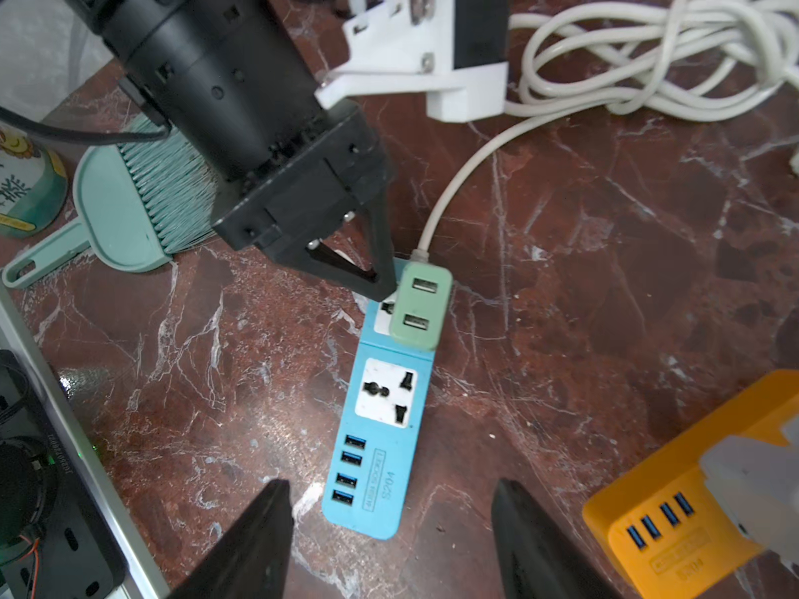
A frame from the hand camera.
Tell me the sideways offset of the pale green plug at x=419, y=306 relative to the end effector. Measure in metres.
0.013 metres right
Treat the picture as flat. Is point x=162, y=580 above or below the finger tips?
below
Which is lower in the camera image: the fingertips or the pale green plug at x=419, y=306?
the fingertips
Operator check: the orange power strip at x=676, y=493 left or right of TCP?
right
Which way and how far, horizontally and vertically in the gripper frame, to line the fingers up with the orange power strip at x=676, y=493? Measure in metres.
0.157 metres right, 0.085 metres down
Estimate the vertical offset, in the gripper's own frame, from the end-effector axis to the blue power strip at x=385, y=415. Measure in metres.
0.064 metres down
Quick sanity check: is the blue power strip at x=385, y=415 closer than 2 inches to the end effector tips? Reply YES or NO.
NO
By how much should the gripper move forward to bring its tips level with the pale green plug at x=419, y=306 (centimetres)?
8.8 centimetres
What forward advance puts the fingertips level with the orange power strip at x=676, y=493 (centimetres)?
6.2 centimetres
